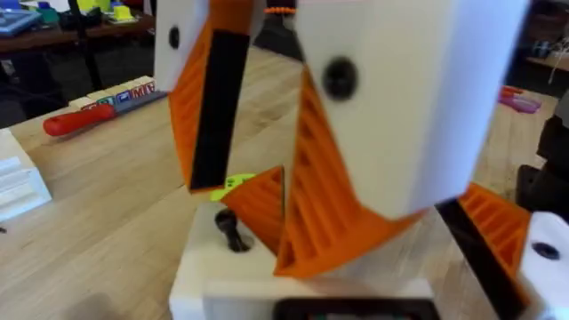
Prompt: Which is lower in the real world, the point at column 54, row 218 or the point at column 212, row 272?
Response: The one that's lower is the point at column 54, row 218.

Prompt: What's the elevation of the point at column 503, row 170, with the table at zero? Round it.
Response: Measured up from the table, the point at column 503, row 170 is at 0 cm.

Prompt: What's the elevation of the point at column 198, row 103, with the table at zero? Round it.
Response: Measured up from the table, the point at column 198, row 103 is at 23 cm.

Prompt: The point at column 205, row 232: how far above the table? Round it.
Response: Measured up from the table, the point at column 205, row 232 is at 18 cm.

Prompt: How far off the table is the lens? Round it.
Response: The camera is 28 cm above the table.

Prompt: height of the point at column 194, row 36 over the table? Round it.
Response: Measured up from the table, the point at column 194, row 36 is at 25 cm.

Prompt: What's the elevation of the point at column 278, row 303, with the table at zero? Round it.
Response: Relative to the table, the height of the point at column 278, row 303 is 19 cm.

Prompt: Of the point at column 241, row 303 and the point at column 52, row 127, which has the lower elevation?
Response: The one that's lower is the point at column 52, row 127.

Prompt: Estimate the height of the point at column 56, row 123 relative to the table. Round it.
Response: The point at column 56, row 123 is 3 cm above the table.

